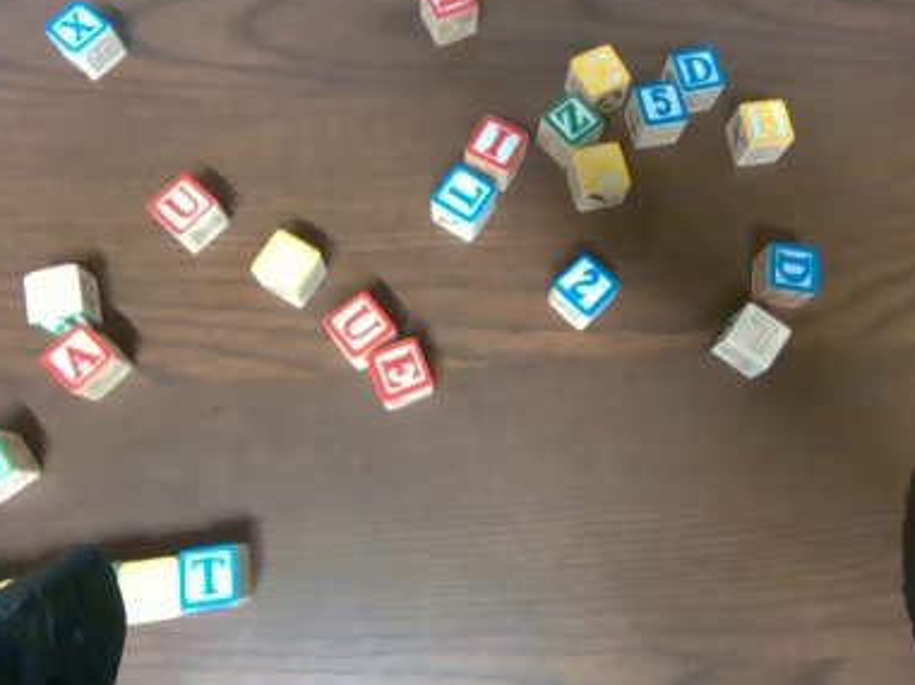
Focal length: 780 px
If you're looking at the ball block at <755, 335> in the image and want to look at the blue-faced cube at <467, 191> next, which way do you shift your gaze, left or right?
Left
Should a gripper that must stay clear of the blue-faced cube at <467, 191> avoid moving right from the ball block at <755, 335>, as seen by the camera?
No
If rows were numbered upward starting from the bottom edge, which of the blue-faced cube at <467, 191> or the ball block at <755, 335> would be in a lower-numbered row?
The ball block
